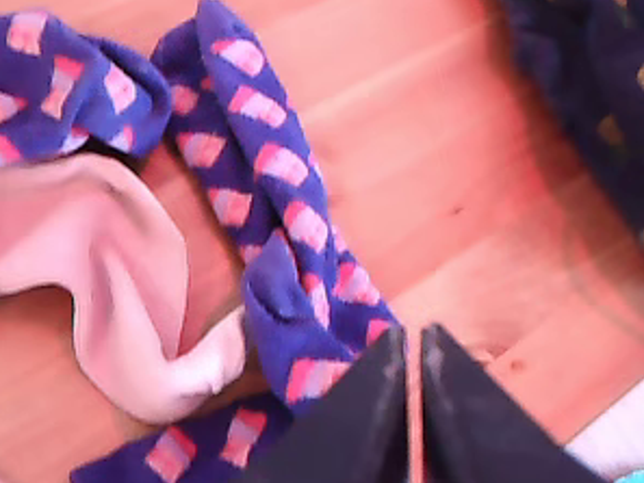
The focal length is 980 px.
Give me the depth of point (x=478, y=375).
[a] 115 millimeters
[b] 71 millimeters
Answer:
a
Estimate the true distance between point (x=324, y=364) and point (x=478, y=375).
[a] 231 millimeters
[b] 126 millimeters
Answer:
a
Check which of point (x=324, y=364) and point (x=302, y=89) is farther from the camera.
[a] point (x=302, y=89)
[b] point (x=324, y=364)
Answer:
a
